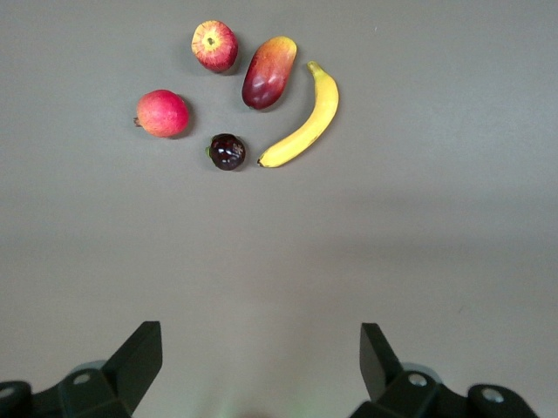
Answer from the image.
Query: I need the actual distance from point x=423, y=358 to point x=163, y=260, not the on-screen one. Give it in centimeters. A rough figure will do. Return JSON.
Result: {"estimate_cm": 54}
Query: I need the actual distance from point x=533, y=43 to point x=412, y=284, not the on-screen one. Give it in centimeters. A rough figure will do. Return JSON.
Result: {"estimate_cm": 45}
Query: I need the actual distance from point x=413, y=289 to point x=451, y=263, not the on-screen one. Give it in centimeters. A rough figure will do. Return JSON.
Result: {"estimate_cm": 8}
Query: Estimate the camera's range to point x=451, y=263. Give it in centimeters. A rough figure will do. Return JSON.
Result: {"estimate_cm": 62}
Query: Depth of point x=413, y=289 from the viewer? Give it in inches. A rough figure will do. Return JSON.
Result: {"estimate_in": 25}
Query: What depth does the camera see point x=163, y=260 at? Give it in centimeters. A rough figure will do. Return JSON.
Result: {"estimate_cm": 63}
